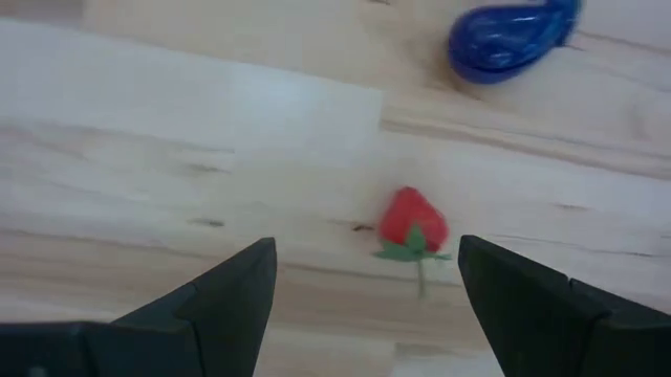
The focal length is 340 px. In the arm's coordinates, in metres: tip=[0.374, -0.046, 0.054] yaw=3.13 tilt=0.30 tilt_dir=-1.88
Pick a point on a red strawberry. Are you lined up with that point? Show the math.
Red strawberry: pixel (412, 222)
Where the gripper would land: (345, 217)
Error right in the picture ≈ 0.027 m
Error up in the picture ≈ 0.001 m
Picture right, in the arm's axes = (cos(yaw), sin(yaw)) = (cos(3.13), sin(3.13)) = (-1.000, 0.012)
Picture up, in the arm's axes = (-sin(yaw), cos(yaw)) = (-0.012, -1.000)
Move = error right · picture right + error up · picture up = 0.027 · (-1.000, 0.012) + 0.001 · (-0.012, -1.000) = (-0.027, -0.001) m
Goal = tip + move = (0.374, -0.046) + (-0.027, -0.001) = (0.347, -0.047) m
Distance to move = √((-0.027)² + (-0.001)²) = 0.027 m
Lined up (within 0.02 m)? 0.027 ≥ 0.02, so no
